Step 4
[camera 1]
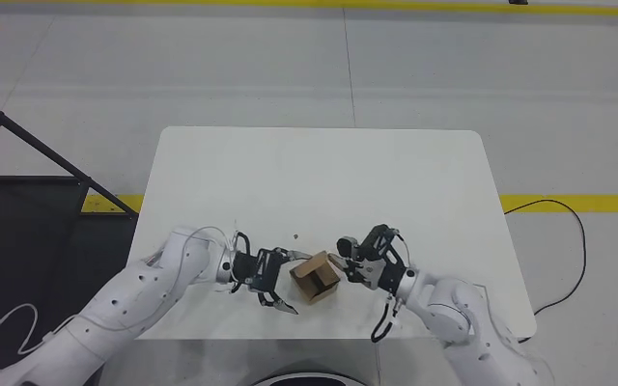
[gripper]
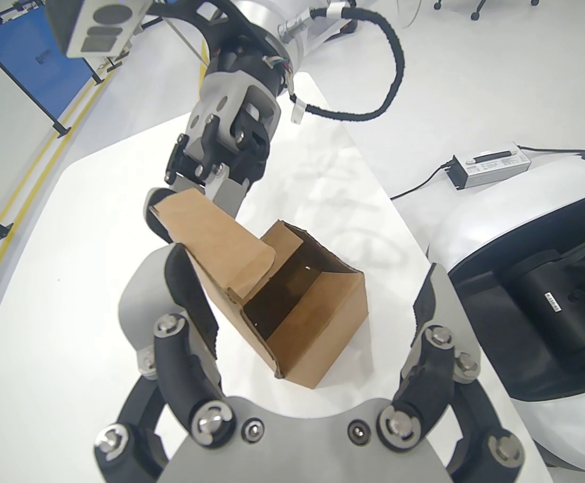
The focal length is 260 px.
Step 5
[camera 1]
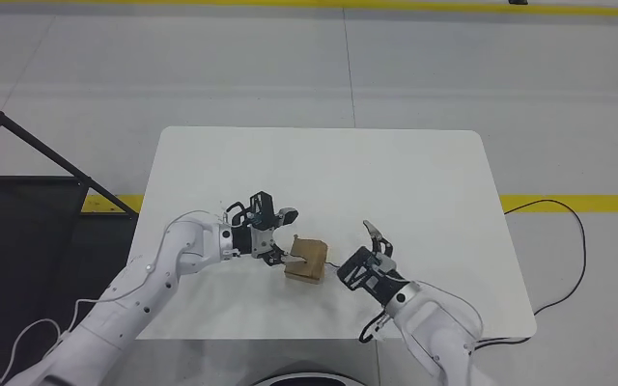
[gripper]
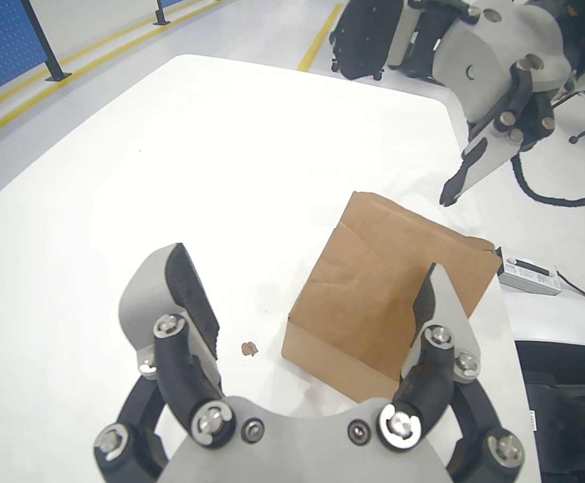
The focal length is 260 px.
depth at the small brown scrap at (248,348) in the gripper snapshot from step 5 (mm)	208
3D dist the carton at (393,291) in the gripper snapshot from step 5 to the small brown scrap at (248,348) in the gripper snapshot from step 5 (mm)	136
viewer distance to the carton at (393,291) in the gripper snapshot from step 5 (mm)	125
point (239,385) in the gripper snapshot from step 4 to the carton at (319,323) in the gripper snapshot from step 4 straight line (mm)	117
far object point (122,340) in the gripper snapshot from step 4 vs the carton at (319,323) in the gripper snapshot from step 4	point (122,340) in the gripper snapshot from step 4
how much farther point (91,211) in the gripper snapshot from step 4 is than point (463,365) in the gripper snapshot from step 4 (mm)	380
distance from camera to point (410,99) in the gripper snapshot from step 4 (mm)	1463
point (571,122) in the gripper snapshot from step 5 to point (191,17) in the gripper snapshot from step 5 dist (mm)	4115
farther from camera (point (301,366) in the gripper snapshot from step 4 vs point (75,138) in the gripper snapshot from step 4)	point (75,138) in the gripper snapshot from step 4
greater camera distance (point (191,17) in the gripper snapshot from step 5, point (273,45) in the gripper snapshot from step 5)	point (191,17) in the gripper snapshot from step 5
